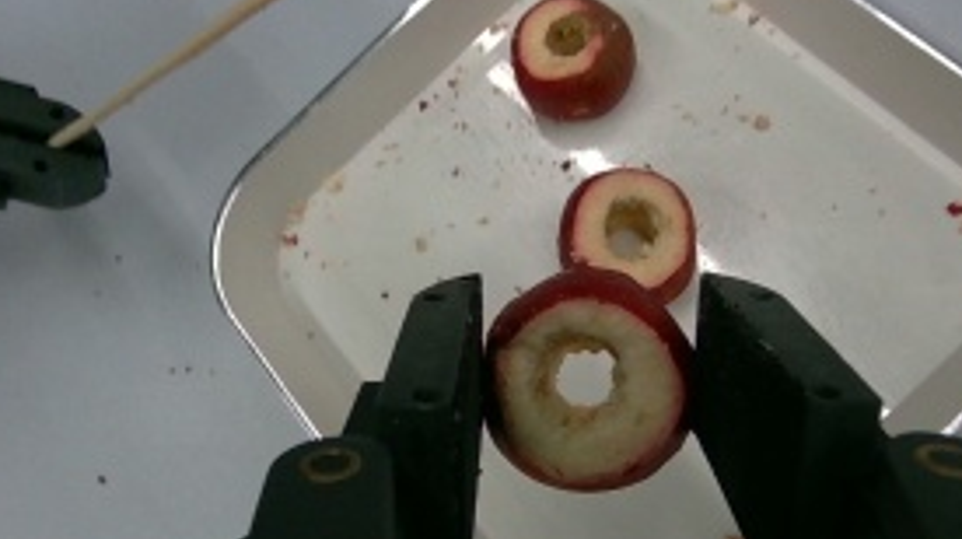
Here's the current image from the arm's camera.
Please estimate how far the red cored fruit located at (589, 446) lies from the tray located at (893, 197).
[A] 24.0cm
[B] 11.3cm
[C] 50.9cm
Answer: [B]
Any idea how wide the red cored fruit located at (589, 446) is, in centimeters?
Answer: 2.2cm
